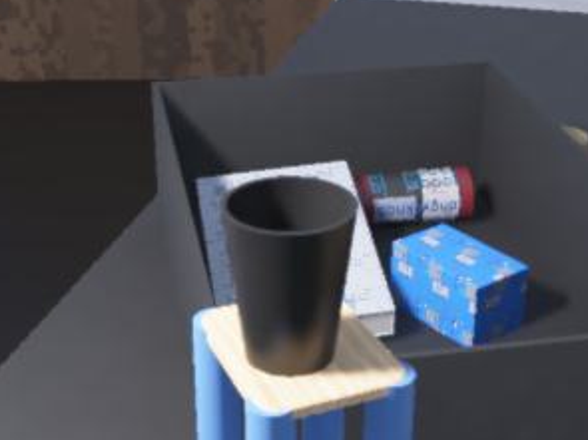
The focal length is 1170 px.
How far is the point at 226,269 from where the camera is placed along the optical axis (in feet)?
3.824

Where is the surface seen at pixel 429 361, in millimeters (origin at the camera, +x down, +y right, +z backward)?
(99, 95, -817)

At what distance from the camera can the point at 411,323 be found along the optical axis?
3.844ft

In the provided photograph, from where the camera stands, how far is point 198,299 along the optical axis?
939 mm

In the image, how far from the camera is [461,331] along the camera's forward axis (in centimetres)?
113.0

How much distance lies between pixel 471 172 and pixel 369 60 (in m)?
0.523

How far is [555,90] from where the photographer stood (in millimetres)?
1786

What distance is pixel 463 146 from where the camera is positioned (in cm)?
142.1

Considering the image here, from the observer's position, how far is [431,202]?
1.334 m

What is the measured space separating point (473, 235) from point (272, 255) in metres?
0.809

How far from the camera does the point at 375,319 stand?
1120 millimetres

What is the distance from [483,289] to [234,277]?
55.1 cm

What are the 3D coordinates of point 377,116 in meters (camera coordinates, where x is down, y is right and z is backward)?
(-0.122, 0.099, -1.382)

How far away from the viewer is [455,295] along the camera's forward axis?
1123 mm

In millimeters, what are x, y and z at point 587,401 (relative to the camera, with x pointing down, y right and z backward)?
(133, 215, -859)
